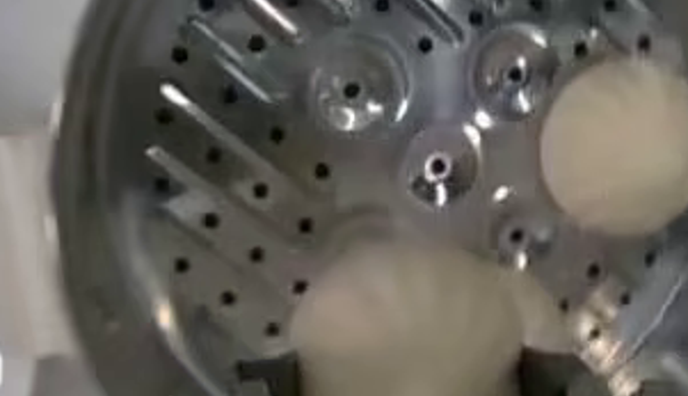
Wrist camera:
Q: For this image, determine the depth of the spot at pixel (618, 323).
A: In this image, the depth of the spot at pixel (618, 323) is roughly 0.36 m.
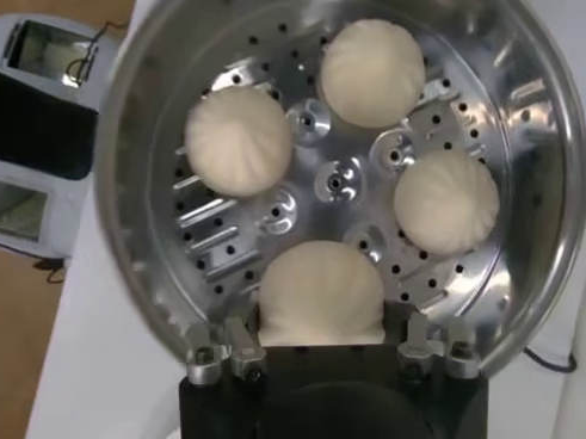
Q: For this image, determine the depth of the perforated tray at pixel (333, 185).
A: In this image, the depth of the perforated tray at pixel (333, 185) is roughly 0.30 m.
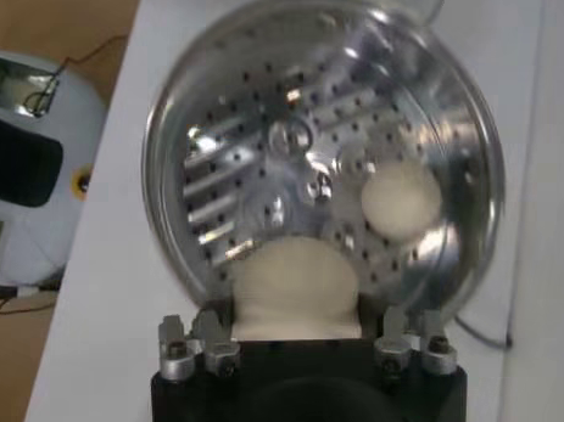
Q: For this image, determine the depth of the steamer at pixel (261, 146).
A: In this image, the depth of the steamer at pixel (261, 146) is roughly 0.39 m.
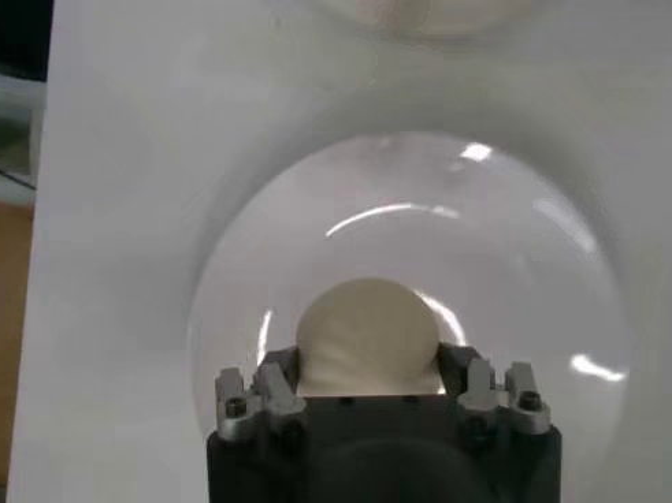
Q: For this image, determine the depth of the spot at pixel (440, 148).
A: In this image, the depth of the spot at pixel (440, 148) is roughly 0.32 m.
